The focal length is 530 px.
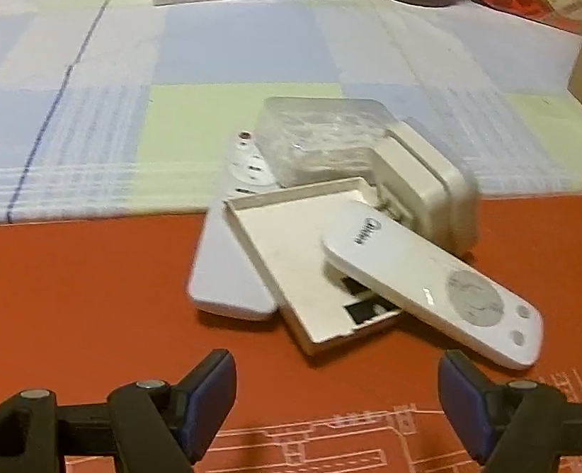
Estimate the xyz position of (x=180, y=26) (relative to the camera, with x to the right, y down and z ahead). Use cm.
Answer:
(-10.7, -19.6, 46.4)

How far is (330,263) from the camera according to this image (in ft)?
0.84

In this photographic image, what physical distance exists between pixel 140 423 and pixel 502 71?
47.7cm

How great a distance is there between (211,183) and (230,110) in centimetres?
8.0

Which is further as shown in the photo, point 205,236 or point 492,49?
point 492,49

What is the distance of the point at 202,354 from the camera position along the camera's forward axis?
0.23 m

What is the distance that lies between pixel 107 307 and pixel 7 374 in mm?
60

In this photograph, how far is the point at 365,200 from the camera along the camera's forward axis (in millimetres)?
283

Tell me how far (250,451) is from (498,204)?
21.9cm

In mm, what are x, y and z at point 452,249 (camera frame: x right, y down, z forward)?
(84, 7, 267)

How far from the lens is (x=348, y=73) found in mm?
422

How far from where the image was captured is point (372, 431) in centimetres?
20.7

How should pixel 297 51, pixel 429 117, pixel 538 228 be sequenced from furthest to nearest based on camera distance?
pixel 297 51
pixel 429 117
pixel 538 228

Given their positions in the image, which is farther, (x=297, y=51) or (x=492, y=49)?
(x=492, y=49)

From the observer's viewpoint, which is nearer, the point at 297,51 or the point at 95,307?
the point at 95,307

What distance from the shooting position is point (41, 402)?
8.8 cm

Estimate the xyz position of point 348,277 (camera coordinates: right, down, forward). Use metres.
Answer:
(0.027, 0.020, 0.249)

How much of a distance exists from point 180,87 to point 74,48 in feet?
0.41

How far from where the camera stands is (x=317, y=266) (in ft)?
0.82

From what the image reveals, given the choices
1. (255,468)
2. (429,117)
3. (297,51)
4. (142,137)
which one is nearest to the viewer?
(255,468)

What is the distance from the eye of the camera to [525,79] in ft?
1.49

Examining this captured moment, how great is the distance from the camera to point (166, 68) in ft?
1.33
